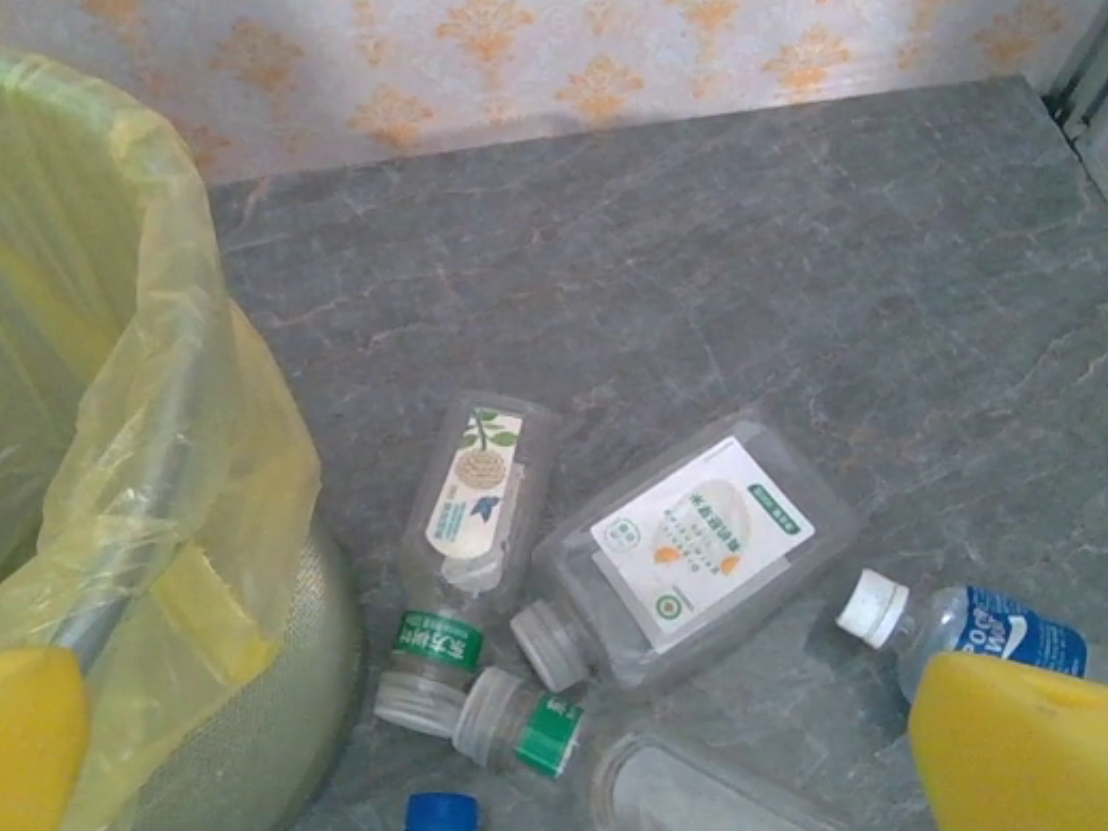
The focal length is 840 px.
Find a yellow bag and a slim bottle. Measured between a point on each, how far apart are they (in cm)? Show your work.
Yellow bag: pixel (54, 430), depth: about 41.2 cm
Slim bottle: pixel (481, 498), depth: about 39.9 cm
Difference across the image: about 21.5 cm
Depth difference = 41.2 - 39.9 = 1.3 cm
Straight-line distance = sqrt(difference across the image^2 + depth difference^2) = sqrt(21.5^2 + 1.3^2) = 21.5 cm
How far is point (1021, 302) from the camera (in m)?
0.497
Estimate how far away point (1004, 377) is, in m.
0.473
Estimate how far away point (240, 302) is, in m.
0.547
